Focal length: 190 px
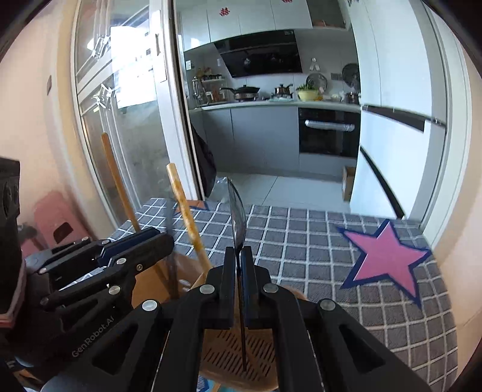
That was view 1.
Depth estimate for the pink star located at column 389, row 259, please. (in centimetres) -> 23.7 cm
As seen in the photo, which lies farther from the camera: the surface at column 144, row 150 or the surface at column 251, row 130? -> the surface at column 251, row 130
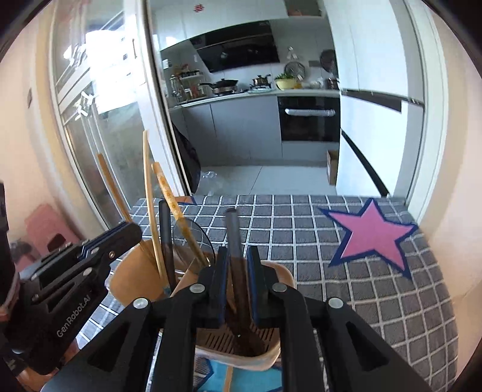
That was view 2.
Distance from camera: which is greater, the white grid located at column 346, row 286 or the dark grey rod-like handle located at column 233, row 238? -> the white grid
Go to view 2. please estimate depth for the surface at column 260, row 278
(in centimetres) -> 8.6 cm
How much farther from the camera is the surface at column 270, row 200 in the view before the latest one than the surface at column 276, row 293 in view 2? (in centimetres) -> 143.7 cm
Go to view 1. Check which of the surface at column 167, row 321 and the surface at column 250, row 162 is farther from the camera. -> the surface at column 250, row 162
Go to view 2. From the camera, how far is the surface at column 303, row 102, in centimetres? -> 139.6 cm
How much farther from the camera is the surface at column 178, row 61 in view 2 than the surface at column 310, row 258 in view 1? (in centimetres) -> 149.6 cm
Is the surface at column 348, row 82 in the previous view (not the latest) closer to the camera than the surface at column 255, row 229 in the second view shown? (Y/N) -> N
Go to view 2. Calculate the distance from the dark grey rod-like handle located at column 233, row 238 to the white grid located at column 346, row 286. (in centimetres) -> 20.8 cm
